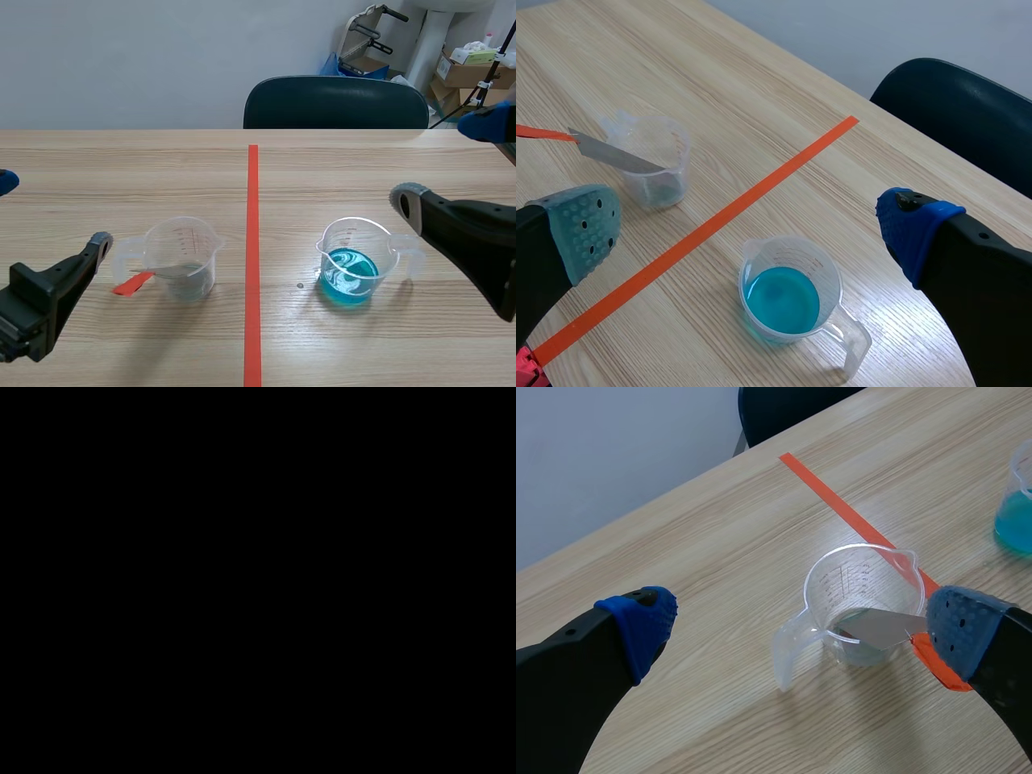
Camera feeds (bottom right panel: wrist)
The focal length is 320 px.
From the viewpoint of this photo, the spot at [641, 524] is 19.8 in away.
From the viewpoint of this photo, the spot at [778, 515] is 17.6 in away.
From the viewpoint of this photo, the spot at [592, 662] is 3.1 in away.
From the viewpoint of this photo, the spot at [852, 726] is 11.1 in away.
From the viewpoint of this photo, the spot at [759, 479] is 19.7 in away.
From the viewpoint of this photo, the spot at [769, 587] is 15.1 in away.
